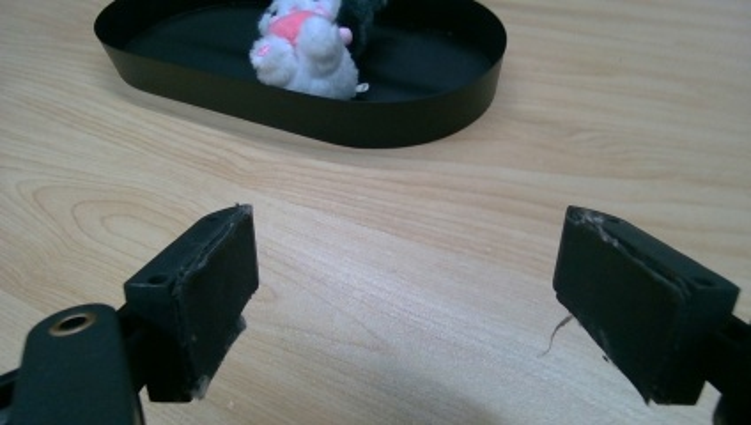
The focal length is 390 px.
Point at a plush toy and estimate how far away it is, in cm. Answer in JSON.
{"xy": [301, 57], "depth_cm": 20.0}
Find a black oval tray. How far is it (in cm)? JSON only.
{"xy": [176, 41], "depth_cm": 30.8}
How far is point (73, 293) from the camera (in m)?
0.16
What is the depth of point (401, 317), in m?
0.15
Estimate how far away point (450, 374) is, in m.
0.13
